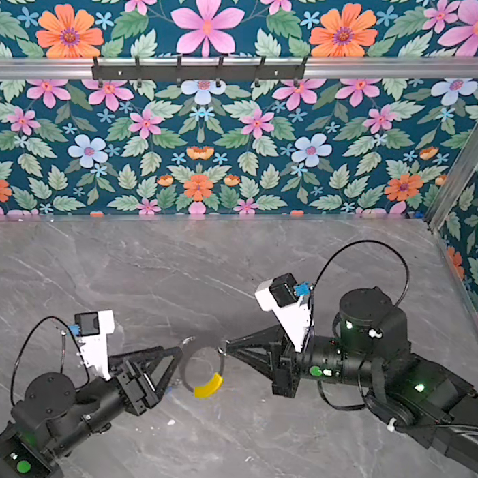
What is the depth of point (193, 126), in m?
1.080
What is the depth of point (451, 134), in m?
1.091
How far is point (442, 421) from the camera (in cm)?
51.5
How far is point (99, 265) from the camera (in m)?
1.142
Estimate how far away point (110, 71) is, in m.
0.939
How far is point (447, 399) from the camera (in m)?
0.532
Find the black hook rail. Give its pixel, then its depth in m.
(138, 71), 0.940 m
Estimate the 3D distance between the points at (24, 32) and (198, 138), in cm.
40.4
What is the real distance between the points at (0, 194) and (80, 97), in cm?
34.8
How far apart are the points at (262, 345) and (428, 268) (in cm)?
69.0
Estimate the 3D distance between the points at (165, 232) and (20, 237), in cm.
34.8
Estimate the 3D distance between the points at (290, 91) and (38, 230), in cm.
65.7
